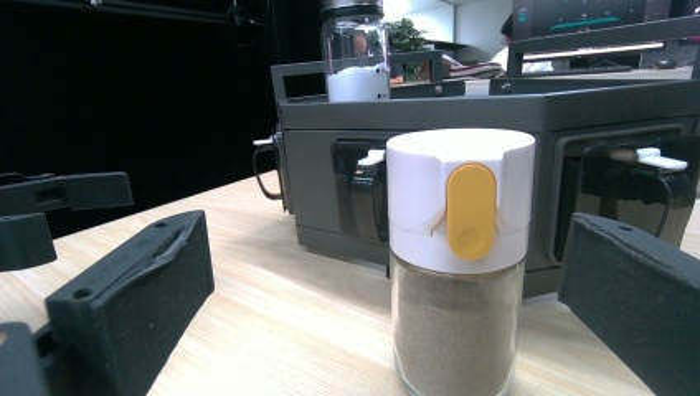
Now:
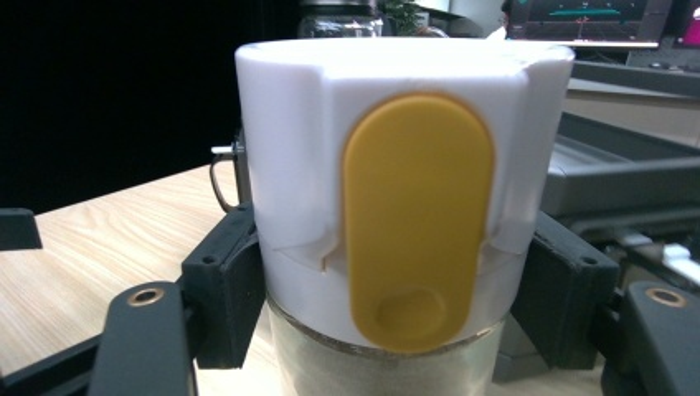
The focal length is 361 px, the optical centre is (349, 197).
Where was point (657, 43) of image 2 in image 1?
[662, 43]
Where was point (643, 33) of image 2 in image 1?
[646, 36]
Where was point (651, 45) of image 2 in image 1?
[656, 46]
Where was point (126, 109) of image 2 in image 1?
[162, 153]
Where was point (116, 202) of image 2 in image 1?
[168, 211]
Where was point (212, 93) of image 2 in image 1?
[237, 133]
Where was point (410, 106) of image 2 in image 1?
moved
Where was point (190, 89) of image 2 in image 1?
[218, 131]
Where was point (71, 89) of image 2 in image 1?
[116, 138]
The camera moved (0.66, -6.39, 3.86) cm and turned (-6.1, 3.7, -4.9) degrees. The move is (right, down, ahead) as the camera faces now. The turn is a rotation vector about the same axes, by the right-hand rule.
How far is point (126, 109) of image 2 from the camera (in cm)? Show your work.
Match in image 1: (162, 153)
Lens distortion: small
With the camera's turn undone = (162, 153) rotated by (6.1, -3.7, 4.9) degrees = (133, 93)
Disparity in y = 93 − 109 = -16 px
Pixels from centre = 93 − 197 = -104 px
Depth = (focal length × move down − pixels from centre × move ahead) / disparity = (361 × (-6.39) − (-104) × 3.86) / (-16) = (-2306.79 − (-401.44)) / (-16) = -1905.35 / (-16) = 119.1 cm
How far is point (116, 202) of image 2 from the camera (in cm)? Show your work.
Match in image 1: (168, 211)
Lens distortion: small
With the camera's turn undone = (168, 211) rotated by (6.1, -3.7, 4.9) degrees = (138, 155)
Disparity in y = 155 − 202 = -47 px
Pixels from centre = 155 − 197 = -42 px
Depth = (focal length × move down − pixels from centre × move ahead) / disparity = (361 × (-6.39) − (-42) × 3.86) / (-47) = (-2306.79 − (-162.12)) / (-47) = -2144.67 / (-47) = 45.6 cm
